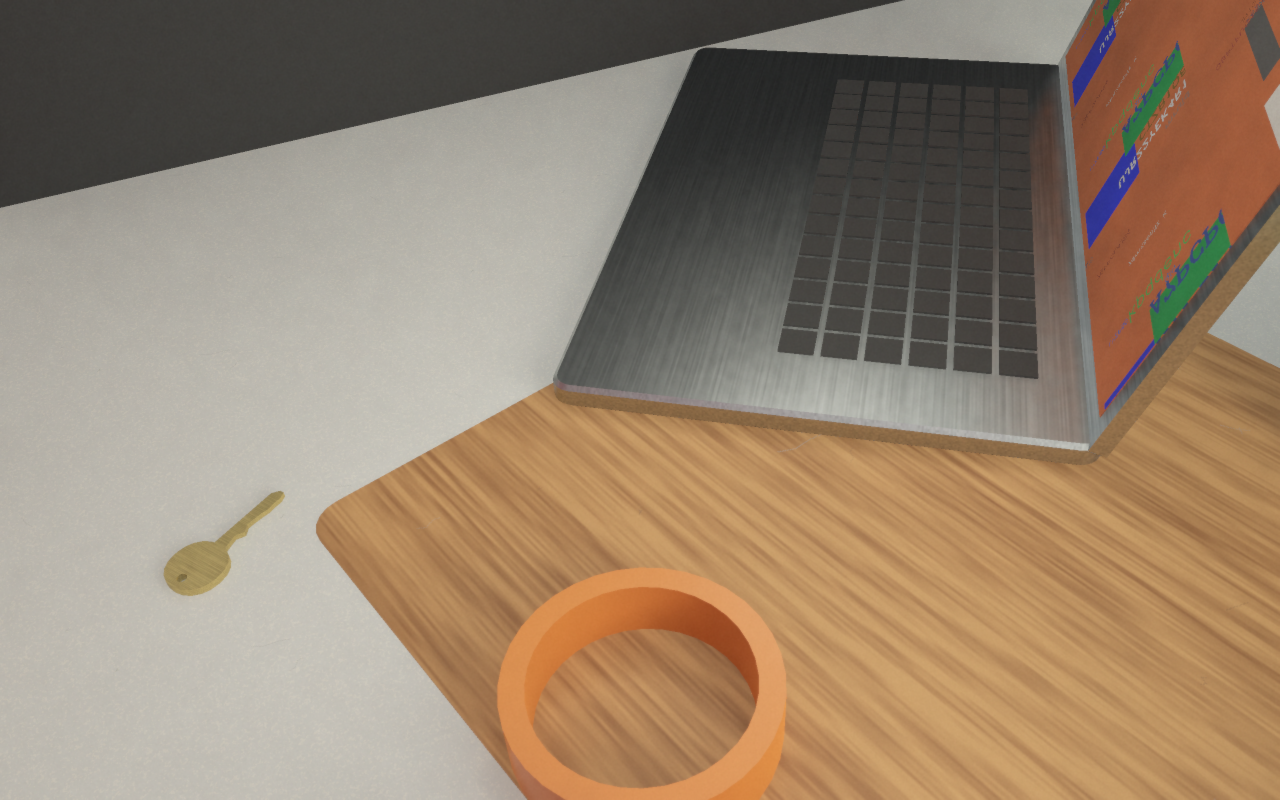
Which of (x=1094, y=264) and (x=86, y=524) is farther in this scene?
(x=1094, y=264)

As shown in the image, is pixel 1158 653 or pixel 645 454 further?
pixel 645 454

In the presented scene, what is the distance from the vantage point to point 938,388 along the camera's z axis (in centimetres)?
48.0

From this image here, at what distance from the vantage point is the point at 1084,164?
576mm

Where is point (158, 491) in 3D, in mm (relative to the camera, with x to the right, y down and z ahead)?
(-203, 39, 478)

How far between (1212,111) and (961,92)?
24.4 cm

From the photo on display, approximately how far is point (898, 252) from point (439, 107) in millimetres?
325

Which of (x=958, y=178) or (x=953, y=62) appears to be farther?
(x=953, y=62)

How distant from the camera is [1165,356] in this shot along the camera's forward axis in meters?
0.413

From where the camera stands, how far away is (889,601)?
414 millimetres

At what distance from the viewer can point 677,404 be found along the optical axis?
48.5cm

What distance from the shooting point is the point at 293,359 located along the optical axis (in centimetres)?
53.9

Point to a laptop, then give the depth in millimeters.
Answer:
[944, 236], 562 millimeters

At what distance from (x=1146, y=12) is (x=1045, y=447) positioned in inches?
9.87

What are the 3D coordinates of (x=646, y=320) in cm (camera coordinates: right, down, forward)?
(0.3, -3.7, 52.6)

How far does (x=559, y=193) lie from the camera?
63.7 centimetres

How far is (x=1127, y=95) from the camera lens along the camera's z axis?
1.791ft

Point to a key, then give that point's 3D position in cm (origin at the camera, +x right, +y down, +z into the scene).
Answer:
(212, 556), at (-16.7, 6.1, 44.4)

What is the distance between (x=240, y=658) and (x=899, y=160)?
0.418 metres
